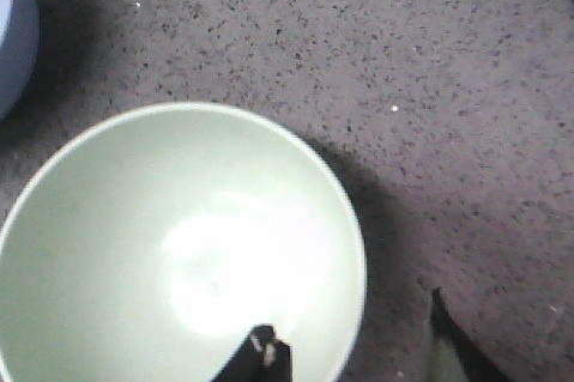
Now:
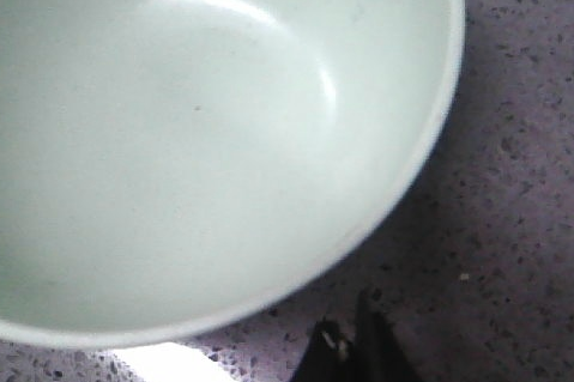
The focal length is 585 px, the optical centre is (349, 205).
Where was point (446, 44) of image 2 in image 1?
[356, 291]
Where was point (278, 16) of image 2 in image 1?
[261, 219]
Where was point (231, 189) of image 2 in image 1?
hidden
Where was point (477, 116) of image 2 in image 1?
[398, 268]
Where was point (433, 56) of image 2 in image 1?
[352, 288]
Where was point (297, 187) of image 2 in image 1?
[288, 333]
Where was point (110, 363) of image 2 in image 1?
out of view
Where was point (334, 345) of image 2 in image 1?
on the gripper
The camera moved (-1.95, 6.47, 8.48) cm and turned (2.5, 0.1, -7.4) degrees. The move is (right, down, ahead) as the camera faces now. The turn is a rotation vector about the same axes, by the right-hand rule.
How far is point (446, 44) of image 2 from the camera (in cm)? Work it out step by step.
In image 1: (356, 291)
Lens distortion: small
With the camera's turn undone = (356, 291) rotated by (-2.5, -0.1, 7.4) degrees = (342, 317)
Parallax in y = 317 - 44 = 273 px
Pixels from centre = 317 - 205 = 112 px
Depth = (focal length · move down - pixels from centre · move ahead) / parallax = (585 · 6.47 - 112 · 8.48) / 273 = (3784.95 - 949.76) / 273 = 2835.19 / 273 = 10.4 cm
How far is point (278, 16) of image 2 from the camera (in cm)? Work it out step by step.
In image 1: (261, 219)
Lens distortion: small
With the camera's turn undone = (261, 219) rotated by (-2.5, -0.1, 7.4) degrees = (257, 233)
Parallax in y = 233 - 16 = 217 px
Pixels from centre = 233 - 205 = 28 px
Depth = (focal length · move down - pixels from centre · move ahead) / parallax = (585 · 6.47 - 28 · 8.48) / 217 = (3784.95 - 237.44) / 217 = 3547.51 / 217 = 16.3 cm
